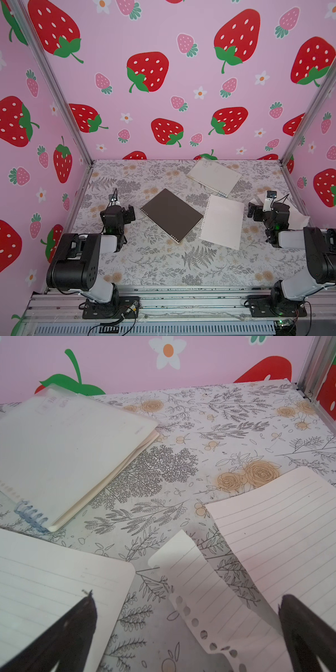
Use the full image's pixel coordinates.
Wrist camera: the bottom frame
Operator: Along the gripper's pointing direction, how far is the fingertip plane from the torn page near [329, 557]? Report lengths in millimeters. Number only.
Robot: 72
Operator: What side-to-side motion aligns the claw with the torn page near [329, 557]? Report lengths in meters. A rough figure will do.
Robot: right: 0.13
